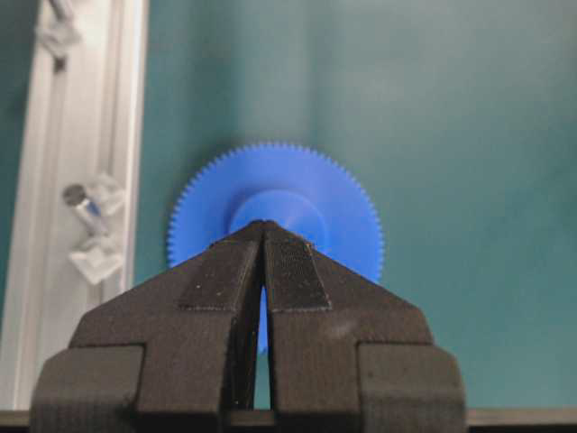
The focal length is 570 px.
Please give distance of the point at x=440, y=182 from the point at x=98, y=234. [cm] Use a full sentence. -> The point at x=440, y=182 and the point at x=98, y=234 sit about 21.0 centimetres from each other.
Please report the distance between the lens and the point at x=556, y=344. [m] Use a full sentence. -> The estimated depth of the point at x=556, y=344 from the camera is 0.343 metres.
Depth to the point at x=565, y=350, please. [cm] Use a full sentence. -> The point at x=565, y=350 lies at roughly 34.3 centimetres from the camera.
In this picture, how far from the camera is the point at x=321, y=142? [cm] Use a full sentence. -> The estimated depth of the point at x=321, y=142 from the camera is 36.5 centimetres.
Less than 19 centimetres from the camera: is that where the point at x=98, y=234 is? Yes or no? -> no
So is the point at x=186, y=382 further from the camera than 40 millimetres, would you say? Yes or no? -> yes
